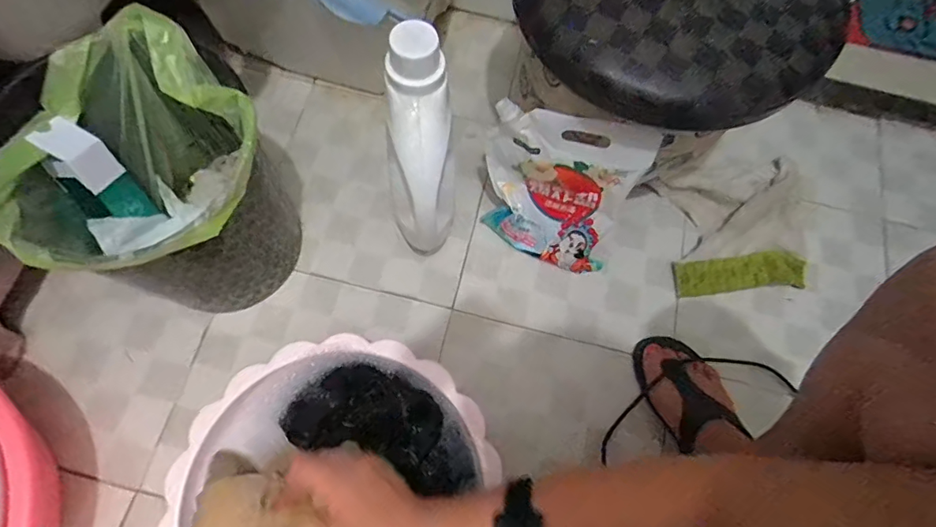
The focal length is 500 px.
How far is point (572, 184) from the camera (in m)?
0.563
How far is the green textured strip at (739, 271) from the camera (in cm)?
68.9
